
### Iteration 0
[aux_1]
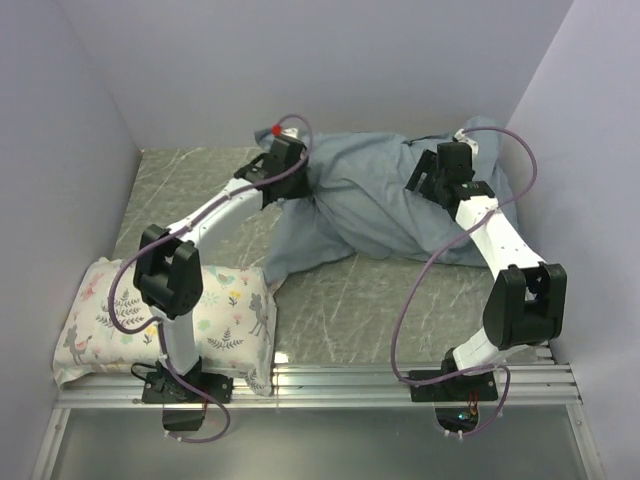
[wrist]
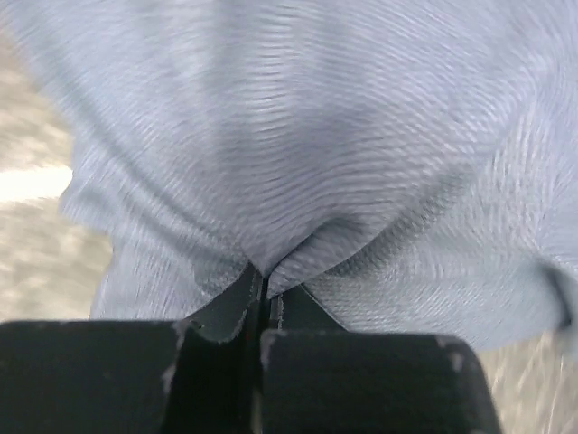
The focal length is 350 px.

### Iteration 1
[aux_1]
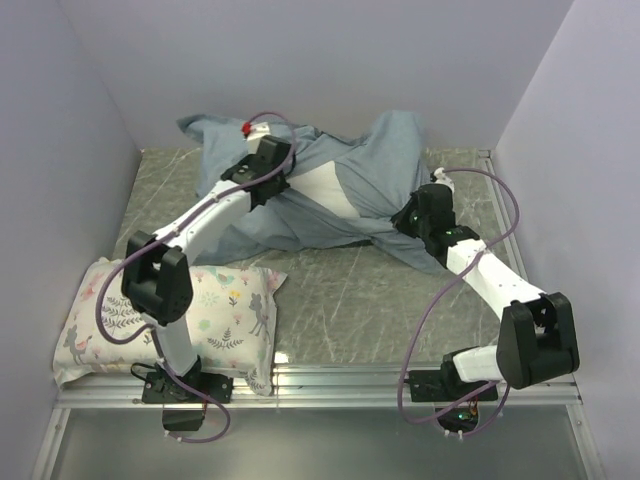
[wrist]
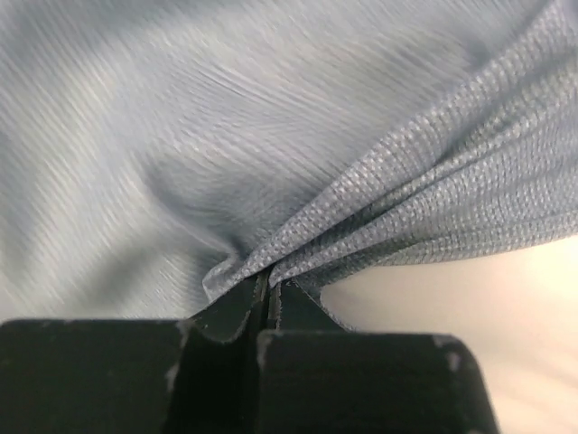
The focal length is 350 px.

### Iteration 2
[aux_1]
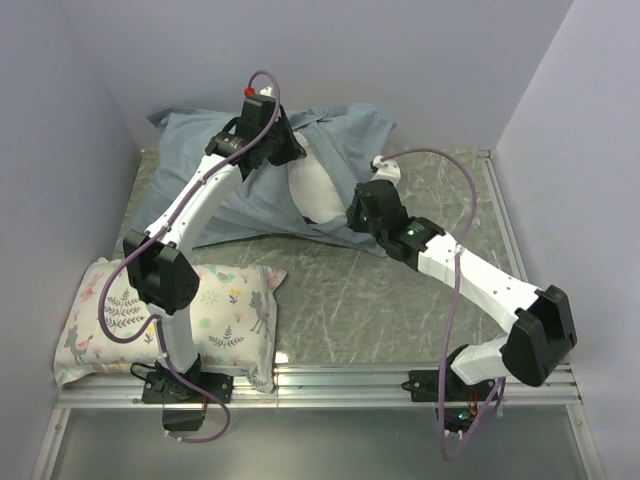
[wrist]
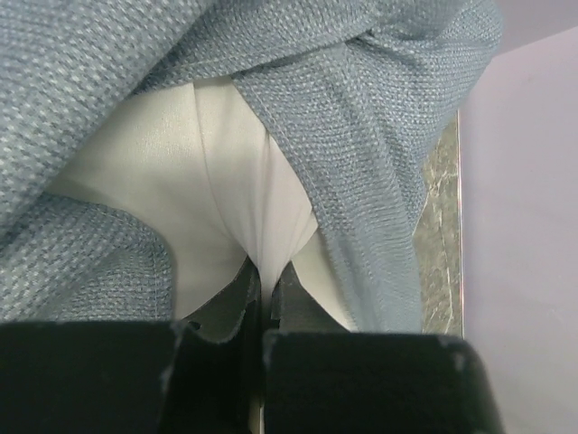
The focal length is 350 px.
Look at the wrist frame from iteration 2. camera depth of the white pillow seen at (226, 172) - 123 millimeters
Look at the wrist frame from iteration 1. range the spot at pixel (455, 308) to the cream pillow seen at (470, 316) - 7 millimeters
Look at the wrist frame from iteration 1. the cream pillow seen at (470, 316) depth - 142 millimeters
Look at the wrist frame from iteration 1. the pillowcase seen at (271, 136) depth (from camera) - 124 millimeters
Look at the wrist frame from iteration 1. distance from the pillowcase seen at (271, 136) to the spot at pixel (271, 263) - 45 millimeters
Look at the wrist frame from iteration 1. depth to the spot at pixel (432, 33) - 120 millimeters
